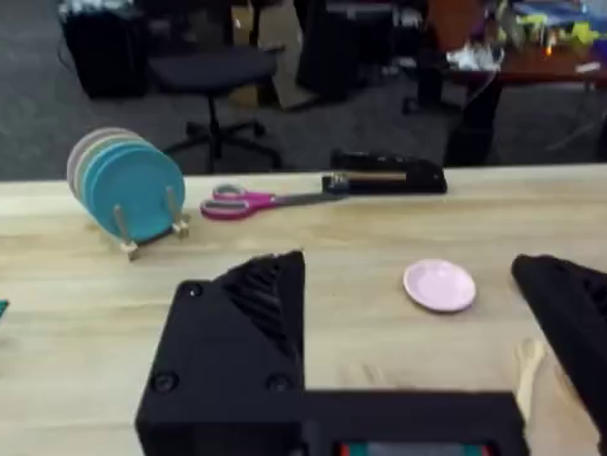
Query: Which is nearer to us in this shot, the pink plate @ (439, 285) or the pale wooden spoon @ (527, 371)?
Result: Between the pink plate @ (439, 285) and the pale wooden spoon @ (527, 371), the one that comes first in depth is the pale wooden spoon.
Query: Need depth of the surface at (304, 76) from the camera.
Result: The image puts the surface at (304, 76) at a depth of 10.0 ft.
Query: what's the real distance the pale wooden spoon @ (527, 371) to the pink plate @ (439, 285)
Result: The 3D distance between the pale wooden spoon @ (527, 371) and the pink plate @ (439, 285) comes to 0.4 ft.
